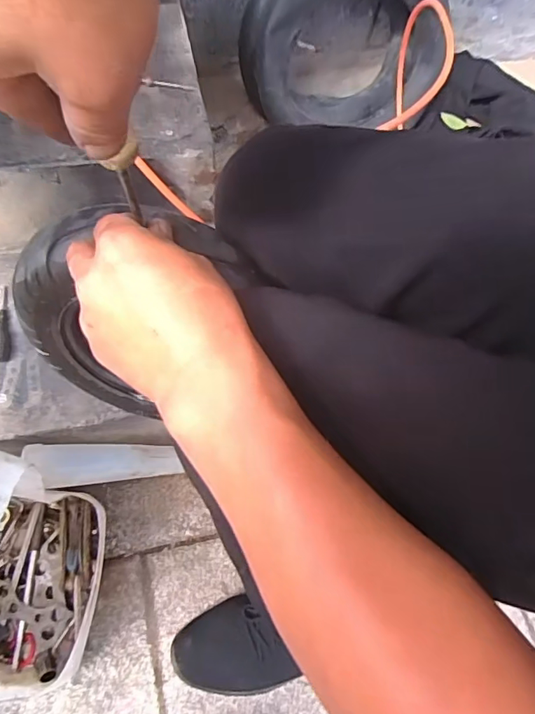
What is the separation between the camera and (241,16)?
36.44 inches

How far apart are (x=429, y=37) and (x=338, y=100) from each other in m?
0.19

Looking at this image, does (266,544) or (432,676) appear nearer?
(432,676)

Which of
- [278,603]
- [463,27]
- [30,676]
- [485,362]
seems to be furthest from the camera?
[463,27]

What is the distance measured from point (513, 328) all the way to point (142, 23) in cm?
35.5

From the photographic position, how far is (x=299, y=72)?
3.590ft

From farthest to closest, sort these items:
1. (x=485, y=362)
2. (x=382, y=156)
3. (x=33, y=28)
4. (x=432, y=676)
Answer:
1. (x=382, y=156)
2. (x=485, y=362)
3. (x=432, y=676)
4. (x=33, y=28)

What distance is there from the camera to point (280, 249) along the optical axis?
378 millimetres

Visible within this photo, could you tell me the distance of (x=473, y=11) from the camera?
104.2 centimetres

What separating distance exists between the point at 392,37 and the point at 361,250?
890 mm

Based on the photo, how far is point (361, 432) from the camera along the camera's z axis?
0.29 meters

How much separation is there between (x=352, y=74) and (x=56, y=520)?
3.406 feet

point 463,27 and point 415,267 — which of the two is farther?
point 463,27

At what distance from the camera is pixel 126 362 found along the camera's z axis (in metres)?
0.27

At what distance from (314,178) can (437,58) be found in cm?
78.0

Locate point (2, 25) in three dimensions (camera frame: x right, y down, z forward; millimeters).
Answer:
(-83, -104, 151)

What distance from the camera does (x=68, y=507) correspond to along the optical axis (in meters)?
0.64

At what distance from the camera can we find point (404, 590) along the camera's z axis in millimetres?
192

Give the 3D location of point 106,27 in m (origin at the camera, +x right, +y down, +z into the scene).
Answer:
(-0.051, -0.103, 0.153)

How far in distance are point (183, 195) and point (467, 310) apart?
14.99 inches

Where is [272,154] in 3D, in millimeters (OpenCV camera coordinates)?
(3, -154, 376)

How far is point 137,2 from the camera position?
0.15m

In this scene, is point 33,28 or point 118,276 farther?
point 118,276
